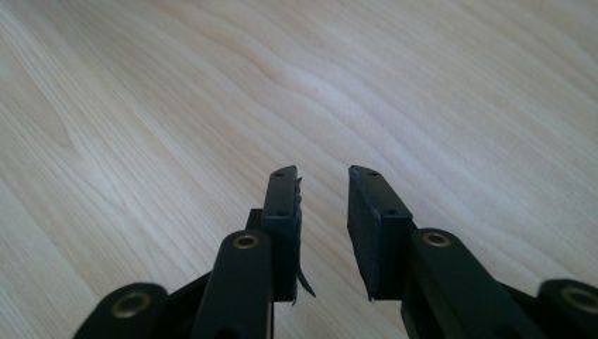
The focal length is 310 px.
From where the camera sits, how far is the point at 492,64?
0.553ft

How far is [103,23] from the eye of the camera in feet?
0.624

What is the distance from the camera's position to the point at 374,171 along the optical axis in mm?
98

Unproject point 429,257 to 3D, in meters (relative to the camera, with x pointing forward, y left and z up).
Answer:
(0.064, -0.027, -0.019)

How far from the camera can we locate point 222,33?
0.601 ft

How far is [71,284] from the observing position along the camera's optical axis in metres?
0.154

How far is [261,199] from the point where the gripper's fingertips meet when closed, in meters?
0.054

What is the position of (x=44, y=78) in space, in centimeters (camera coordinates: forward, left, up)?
(18.3, 15.3, 5.5)

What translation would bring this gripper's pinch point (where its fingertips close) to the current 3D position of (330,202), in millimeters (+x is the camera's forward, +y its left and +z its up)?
(43, -8, -10)

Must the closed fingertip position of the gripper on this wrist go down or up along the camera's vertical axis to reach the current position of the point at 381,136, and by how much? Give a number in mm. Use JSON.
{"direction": "up", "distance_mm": 24}

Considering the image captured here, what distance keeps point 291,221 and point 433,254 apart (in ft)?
0.106

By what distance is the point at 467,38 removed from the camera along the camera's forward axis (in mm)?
173

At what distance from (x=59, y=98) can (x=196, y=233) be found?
11.9 cm

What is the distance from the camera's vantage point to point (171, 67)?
0.590ft

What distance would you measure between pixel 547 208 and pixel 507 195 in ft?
0.064

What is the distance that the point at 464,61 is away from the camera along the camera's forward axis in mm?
170

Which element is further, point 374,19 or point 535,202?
point 374,19

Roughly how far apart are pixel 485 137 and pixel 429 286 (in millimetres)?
128

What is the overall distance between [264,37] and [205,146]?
0.241ft

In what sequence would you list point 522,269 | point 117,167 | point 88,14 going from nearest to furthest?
point 522,269 < point 117,167 < point 88,14

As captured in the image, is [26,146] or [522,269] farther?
[26,146]

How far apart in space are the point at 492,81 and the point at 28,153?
0.262m

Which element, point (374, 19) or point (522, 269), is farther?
point (374, 19)

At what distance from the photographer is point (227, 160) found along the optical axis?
16.4 cm

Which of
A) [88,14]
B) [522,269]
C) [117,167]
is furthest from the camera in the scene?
[88,14]

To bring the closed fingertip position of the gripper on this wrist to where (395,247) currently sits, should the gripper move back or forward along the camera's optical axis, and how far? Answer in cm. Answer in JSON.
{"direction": "back", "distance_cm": 3.8}

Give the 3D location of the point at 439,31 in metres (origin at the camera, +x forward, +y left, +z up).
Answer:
(0.175, -0.081, 0.079)
